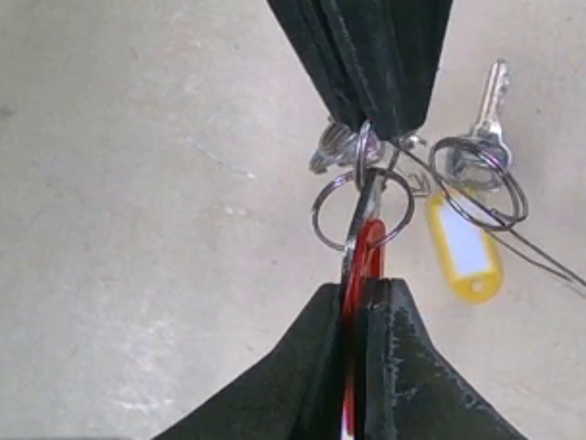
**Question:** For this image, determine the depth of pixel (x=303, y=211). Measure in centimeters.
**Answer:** It's roughly 35.0 cm from the lens.

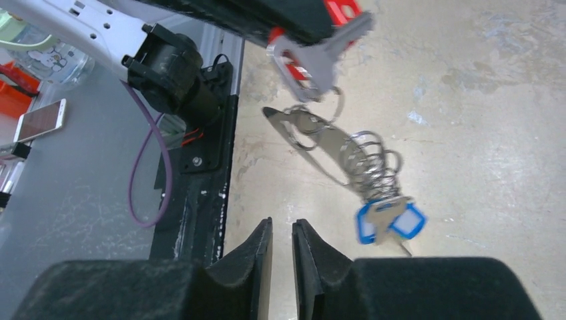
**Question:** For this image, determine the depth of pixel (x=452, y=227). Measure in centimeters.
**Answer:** It's roughly 28.5 cm from the lens.

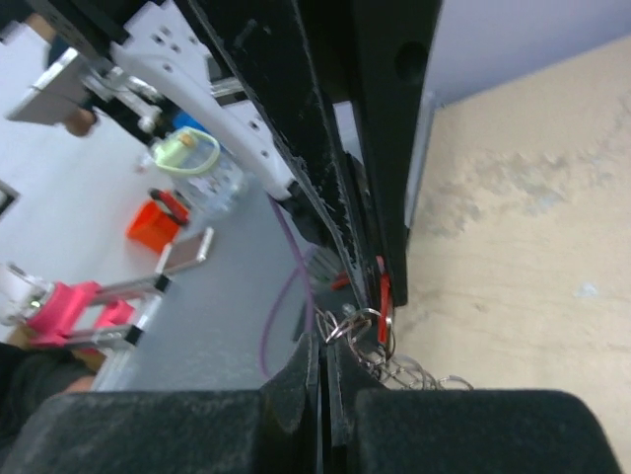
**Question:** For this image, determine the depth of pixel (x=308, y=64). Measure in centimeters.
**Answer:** It's roughly 9.5 cm from the lens.

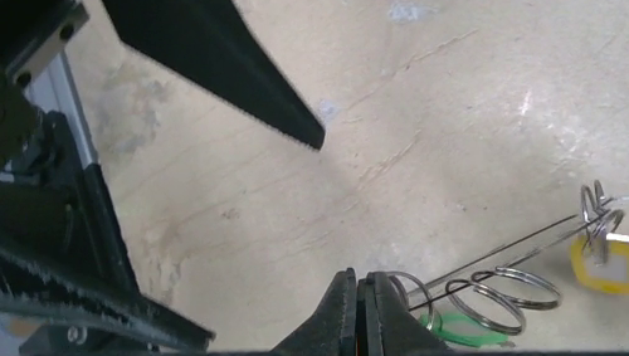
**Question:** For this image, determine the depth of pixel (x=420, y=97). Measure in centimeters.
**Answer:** It's roughly 27.4 cm from the lens.

